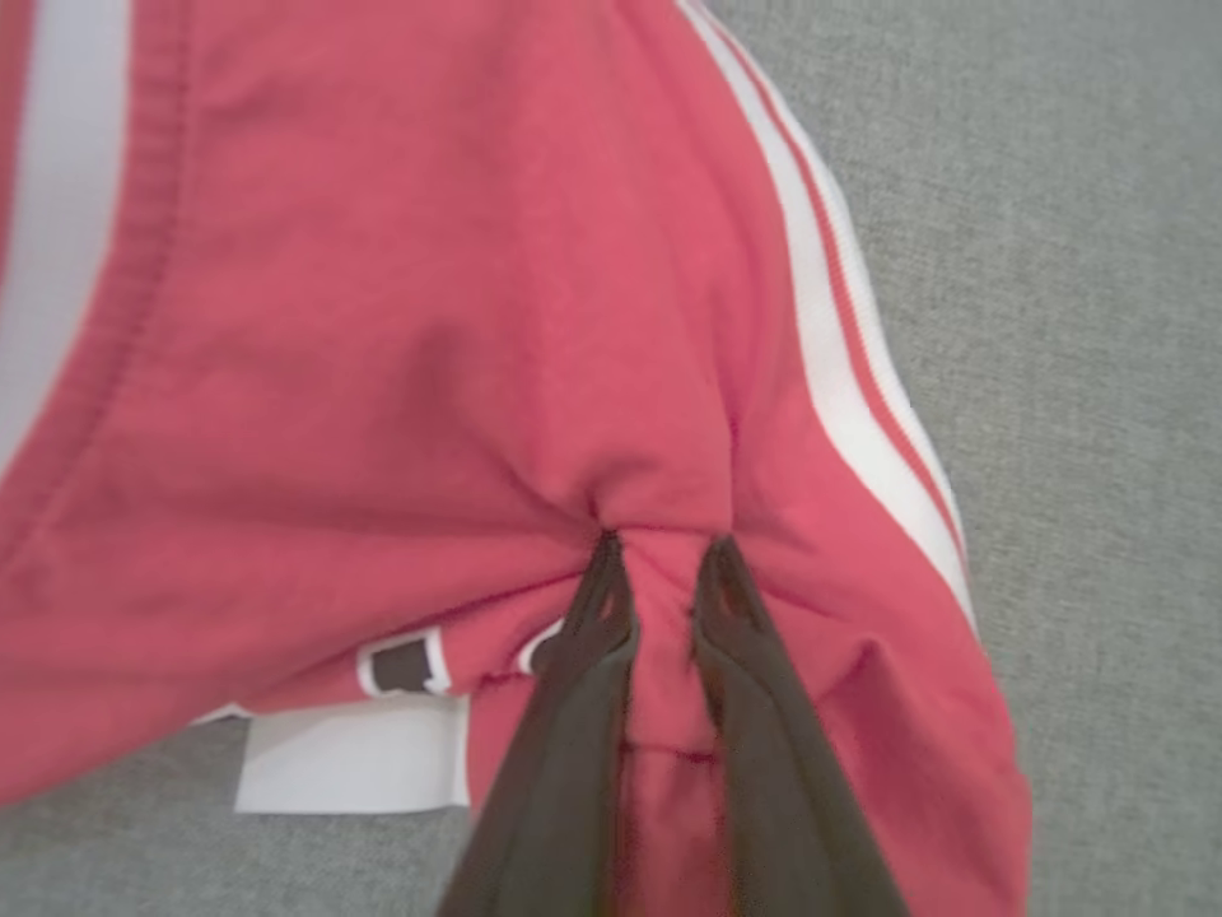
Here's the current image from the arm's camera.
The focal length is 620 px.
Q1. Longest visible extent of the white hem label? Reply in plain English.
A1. I'd guess 3.4 cm.

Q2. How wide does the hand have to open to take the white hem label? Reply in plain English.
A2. It measures about 1.8 cm.

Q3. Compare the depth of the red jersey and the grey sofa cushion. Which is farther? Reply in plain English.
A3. The grey sofa cushion is deeper.

